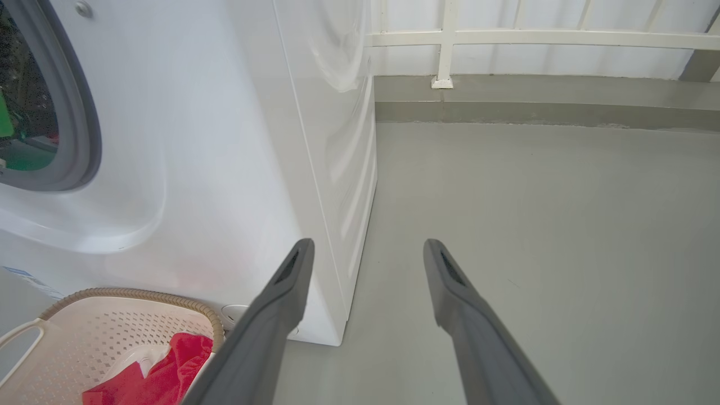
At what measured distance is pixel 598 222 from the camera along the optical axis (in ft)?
1.982

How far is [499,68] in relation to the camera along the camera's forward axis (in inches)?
41.91

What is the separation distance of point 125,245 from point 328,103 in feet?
0.929

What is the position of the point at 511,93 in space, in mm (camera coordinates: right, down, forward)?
(527, -457, 931)

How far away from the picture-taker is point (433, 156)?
32.90 inches

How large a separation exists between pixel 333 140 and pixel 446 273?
0.827ft

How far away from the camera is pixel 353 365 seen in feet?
1.434

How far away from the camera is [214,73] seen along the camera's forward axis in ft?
0.486

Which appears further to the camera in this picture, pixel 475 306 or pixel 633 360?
pixel 633 360

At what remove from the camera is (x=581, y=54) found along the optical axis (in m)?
0.980

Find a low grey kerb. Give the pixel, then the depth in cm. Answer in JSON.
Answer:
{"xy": [534, 109], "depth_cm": 88.6}

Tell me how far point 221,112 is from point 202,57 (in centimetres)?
3.0

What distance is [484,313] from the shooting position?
73 millimetres

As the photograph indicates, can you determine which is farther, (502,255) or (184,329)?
(502,255)

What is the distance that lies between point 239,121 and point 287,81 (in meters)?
0.048

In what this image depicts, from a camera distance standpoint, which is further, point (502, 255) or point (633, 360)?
point (502, 255)

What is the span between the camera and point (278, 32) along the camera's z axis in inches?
6.72

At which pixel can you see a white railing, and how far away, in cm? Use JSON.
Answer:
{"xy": [534, 38], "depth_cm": 86.0}

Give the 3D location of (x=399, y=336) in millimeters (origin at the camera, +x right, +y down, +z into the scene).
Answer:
(70, 187, 464)
